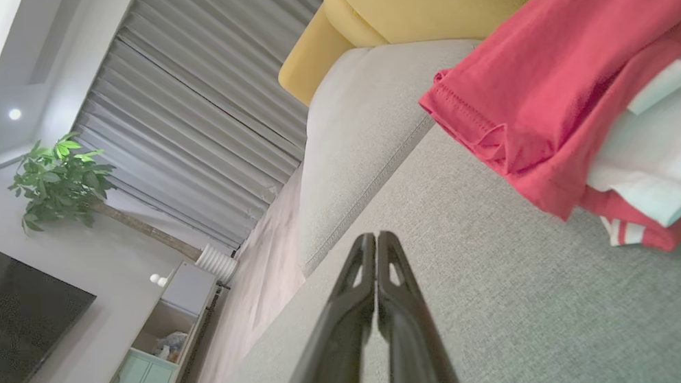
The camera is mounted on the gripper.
- range to the surface at (x=196, y=156): 12.2 feet
- plant pixel: (x=59, y=178)
- depth to the garment at (x=578, y=93): 0.4 feet
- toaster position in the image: no toaster visible
- closer one (the surface at (x=409, y=130), the surface at (x=22, y=130)): the surface at (x=409, y=130)
